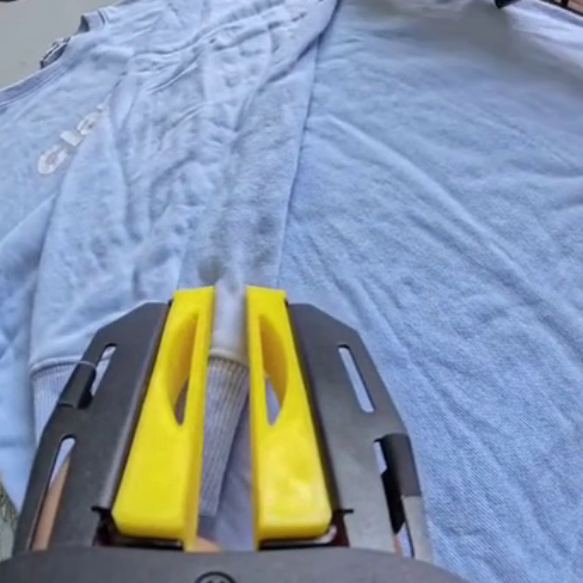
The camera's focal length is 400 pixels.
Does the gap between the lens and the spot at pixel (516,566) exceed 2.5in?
Yes.
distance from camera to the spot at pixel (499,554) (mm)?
144mm.
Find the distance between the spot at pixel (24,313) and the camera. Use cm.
25.0cm.
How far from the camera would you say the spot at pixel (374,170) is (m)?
0.253m.
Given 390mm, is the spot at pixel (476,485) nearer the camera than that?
Yes.
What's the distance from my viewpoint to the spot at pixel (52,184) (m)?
0.303m.
